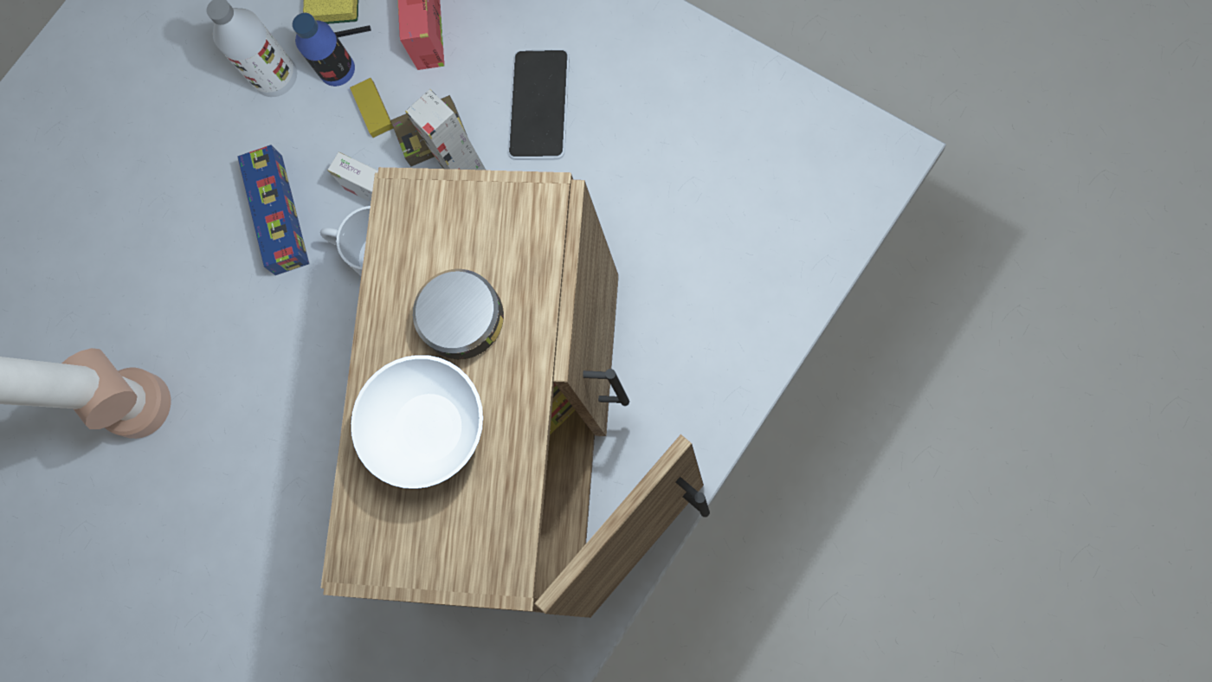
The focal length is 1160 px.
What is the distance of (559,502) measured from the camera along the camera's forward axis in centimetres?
142.6

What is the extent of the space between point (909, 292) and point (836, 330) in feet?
0.517

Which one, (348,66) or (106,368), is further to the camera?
(348,66)

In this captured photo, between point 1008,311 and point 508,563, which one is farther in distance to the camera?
point 1008,311

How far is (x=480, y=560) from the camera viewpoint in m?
1.099

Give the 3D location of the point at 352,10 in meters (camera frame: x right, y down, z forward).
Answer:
(-0.351, -0.457, 1.612)

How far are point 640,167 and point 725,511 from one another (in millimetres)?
858

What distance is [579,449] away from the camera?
143.8 centimetres

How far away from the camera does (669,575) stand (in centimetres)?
215.3

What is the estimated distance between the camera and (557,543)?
141.4cm

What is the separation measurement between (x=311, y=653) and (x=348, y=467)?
16.03 inches

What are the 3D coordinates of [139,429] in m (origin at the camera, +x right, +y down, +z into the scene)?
(-0.597, 0.114, 1.490)

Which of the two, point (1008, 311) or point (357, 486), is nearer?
point (357, 486)

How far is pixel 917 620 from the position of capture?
2.084 metres

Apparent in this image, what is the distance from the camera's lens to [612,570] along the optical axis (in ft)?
4.147

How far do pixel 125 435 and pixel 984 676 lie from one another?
1.475m

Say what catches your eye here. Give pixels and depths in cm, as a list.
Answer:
- phone (538, 105): 156.2 cm
- bottle (323, 50): 152.6 cm

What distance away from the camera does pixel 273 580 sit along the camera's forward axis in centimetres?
145.6
